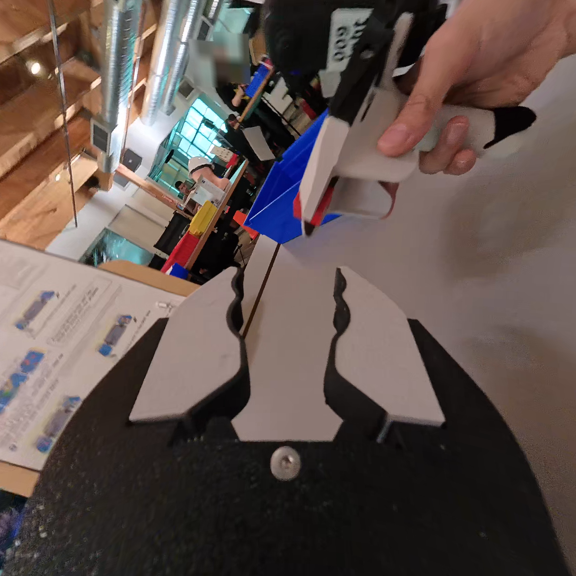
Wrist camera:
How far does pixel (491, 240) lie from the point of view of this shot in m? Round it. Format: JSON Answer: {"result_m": 0.2}
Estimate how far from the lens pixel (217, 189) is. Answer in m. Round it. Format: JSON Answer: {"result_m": 2.2}
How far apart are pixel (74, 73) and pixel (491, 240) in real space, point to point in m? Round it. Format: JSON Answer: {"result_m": 6.1}
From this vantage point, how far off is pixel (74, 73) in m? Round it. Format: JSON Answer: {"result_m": 3.9}
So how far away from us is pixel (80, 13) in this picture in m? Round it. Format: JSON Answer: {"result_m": 3.0}
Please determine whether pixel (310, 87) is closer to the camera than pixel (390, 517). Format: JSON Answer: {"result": false}
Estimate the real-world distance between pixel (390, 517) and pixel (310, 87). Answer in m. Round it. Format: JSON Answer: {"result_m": 4.7}
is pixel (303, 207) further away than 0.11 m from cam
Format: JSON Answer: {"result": true}
